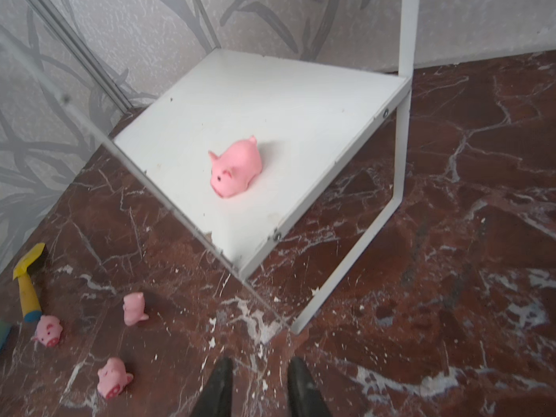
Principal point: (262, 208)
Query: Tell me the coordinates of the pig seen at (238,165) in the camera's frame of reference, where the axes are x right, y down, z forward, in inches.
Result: (-0.5, -1.4, 8.0)
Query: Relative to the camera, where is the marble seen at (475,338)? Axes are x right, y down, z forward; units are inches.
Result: (7.9, 4.1, 9.6)
